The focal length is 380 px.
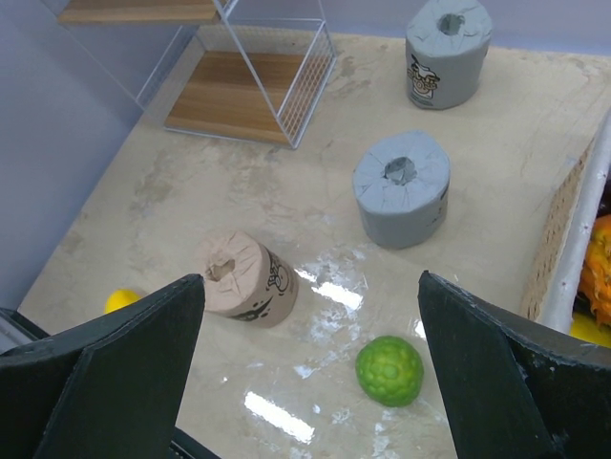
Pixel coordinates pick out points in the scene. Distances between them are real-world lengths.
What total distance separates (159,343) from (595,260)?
1.032ft

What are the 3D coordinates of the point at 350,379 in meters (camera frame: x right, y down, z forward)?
(0.046, 0.177, 0.461)

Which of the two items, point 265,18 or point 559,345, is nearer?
point 559,345

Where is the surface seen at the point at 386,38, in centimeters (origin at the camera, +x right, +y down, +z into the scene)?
(12.8, -34.4, 65.4)

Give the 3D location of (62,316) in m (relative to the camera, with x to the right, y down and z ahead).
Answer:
(-0.430, 0.138, 0.637)

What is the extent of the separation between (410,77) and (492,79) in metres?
0.131

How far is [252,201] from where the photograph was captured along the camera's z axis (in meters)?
0.607

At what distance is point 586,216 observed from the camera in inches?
11.06

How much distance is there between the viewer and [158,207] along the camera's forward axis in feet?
2.180

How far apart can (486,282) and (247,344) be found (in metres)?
0.322

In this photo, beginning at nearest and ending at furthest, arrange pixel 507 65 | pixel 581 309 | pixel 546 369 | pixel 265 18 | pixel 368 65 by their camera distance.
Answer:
pixel 546 369 < pixel 581 309 < pixel 507 65 < pixel 368 65 < pixel 265 18

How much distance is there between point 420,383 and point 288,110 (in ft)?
1.542

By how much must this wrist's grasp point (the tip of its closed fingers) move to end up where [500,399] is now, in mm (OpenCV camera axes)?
(43, 19, -67)

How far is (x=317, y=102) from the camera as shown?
2.114 ft

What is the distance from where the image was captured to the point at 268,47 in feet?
2.404

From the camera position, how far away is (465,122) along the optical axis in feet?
1.792

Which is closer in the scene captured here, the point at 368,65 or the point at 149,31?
the point at 368,65

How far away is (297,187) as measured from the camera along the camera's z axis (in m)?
0.591

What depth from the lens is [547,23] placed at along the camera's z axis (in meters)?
0.529

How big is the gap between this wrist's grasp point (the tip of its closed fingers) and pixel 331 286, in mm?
369

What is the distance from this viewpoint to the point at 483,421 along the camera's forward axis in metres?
0.091

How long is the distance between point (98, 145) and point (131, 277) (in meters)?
0.310

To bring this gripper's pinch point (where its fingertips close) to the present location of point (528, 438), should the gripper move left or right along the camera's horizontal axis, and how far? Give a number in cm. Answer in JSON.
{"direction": "right", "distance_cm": 4.4}

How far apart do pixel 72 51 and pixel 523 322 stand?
0.827m

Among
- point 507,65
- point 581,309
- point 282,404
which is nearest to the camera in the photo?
point 581,309

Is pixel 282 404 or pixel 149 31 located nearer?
pixel 282 404

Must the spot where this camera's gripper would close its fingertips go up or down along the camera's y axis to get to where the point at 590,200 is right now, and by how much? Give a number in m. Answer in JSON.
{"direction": "up", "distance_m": 0.045}
